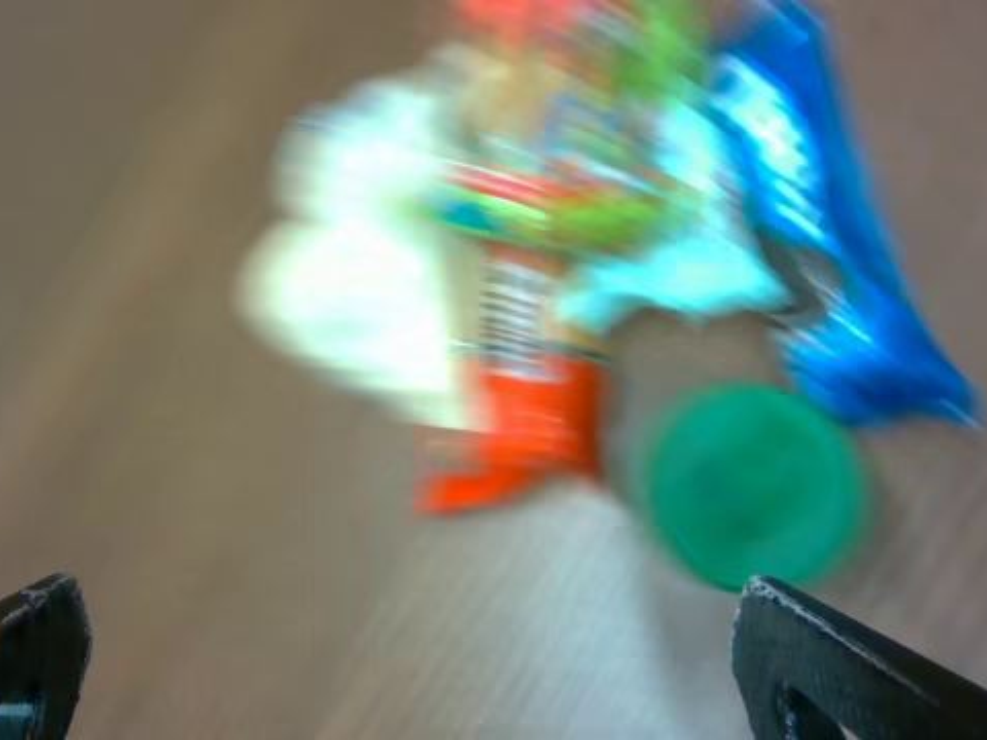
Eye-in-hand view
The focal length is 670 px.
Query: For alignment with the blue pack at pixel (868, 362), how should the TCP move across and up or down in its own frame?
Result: It's 6.6 inches to the right and 1.1 inches down in the gripper's frame.
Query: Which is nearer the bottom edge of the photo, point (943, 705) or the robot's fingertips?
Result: Point (943, 705) is closer to the bottom edge than the robot's fingertips.
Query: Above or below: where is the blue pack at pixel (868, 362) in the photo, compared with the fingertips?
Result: The blue pack at pixel (868, 362) appears above the fingertips in the photo.
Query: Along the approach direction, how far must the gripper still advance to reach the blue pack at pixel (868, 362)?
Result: 5.9 inches more.
